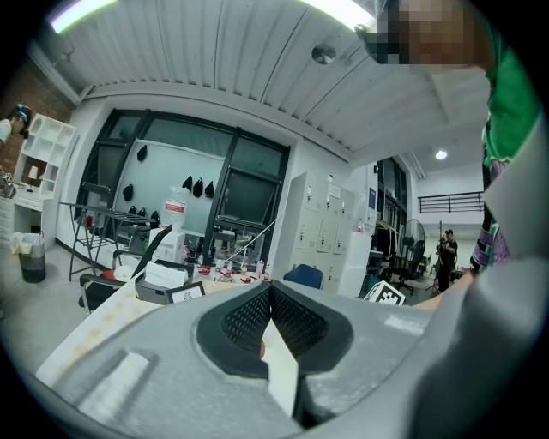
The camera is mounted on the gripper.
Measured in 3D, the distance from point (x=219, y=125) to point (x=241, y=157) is 0.7 meters.
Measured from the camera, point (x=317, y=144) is 2.1 meters away.
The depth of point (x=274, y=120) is 1.7 meters.
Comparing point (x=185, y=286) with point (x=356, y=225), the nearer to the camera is point (x=185, y=286).
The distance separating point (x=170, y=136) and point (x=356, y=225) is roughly 3.4 meters.
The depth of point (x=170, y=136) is 1.6 meters.
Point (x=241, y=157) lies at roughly 2.0 meters from the camera.
